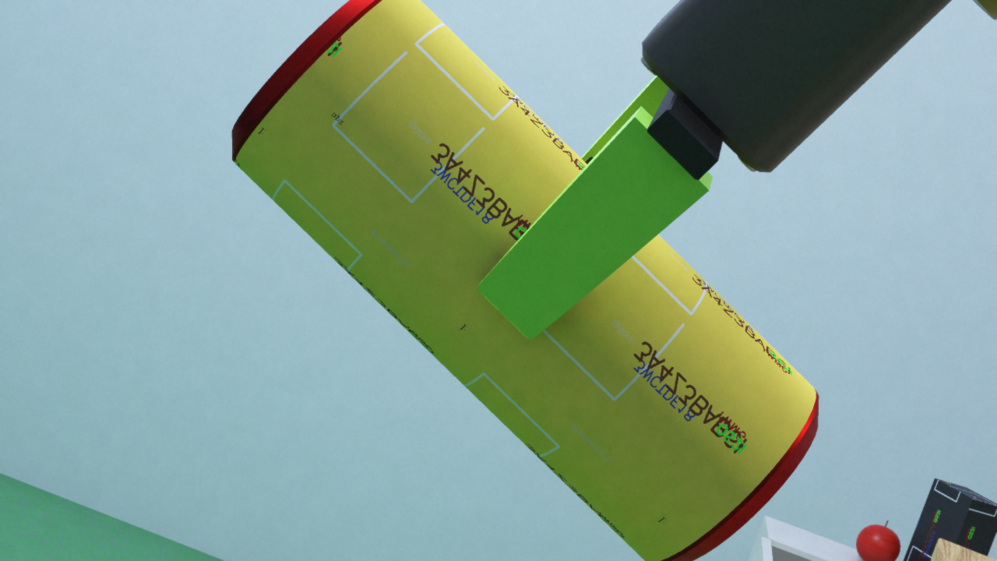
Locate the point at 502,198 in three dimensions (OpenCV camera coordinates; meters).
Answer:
(0.001, -0.017, 0.325)

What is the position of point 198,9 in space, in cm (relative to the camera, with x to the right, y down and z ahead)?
(-65.6, -59.1, 351.4)

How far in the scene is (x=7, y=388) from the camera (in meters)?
3.614

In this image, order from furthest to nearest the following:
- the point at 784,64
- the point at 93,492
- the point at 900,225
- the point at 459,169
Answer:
the point at 93,492
the point at 900,225
the point at 459,169
the point at 784,64

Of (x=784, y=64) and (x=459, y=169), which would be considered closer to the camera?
(x=784, y=64)

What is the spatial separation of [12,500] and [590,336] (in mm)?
3352

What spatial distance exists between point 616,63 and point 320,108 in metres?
3.119

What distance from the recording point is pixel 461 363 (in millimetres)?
338

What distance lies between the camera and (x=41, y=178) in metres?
3.580

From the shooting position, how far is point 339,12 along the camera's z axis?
0.328 meters

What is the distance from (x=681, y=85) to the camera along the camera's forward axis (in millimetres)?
307

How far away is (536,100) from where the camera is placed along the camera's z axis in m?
3.426

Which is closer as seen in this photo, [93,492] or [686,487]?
[686,487]

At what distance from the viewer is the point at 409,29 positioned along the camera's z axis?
331 millimetres

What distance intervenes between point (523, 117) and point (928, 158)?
3.123m

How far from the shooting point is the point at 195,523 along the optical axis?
3571 mm

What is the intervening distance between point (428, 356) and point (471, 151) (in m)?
3.167
